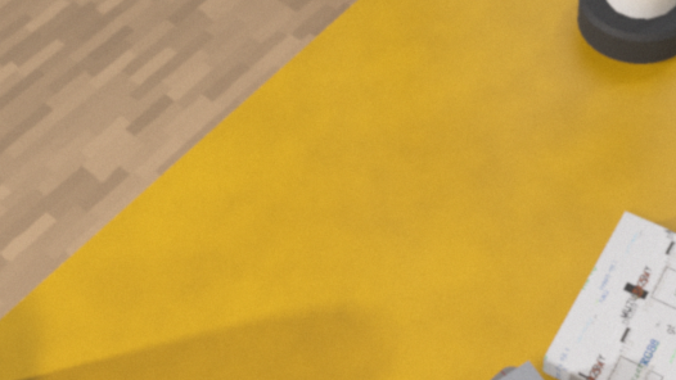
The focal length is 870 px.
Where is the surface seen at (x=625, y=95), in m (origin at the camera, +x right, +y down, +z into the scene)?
(0.229, -0.076, 0.684)

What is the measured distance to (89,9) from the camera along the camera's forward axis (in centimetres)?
219.0

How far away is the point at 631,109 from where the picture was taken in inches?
26.61

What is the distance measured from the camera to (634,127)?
2.187ft

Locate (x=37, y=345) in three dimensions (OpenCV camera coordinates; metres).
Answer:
(-0.218, 0.114, 0.655)

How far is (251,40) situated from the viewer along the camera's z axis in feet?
6.691

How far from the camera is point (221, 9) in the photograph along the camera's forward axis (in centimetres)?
211.2

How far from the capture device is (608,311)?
56.6 centimetres

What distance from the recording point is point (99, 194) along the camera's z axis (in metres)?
1.869

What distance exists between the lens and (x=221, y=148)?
0.726 meters

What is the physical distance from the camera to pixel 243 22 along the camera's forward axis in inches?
81.73
